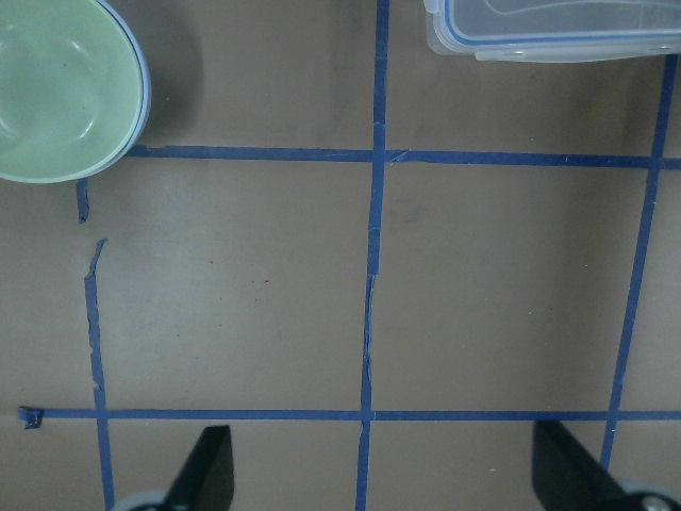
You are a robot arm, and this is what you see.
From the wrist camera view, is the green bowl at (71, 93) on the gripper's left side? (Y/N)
Y
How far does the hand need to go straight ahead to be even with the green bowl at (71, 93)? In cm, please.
25.2 cm
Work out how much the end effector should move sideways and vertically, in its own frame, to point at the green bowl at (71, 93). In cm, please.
left by 22.9 cm / up by 16.0 cm
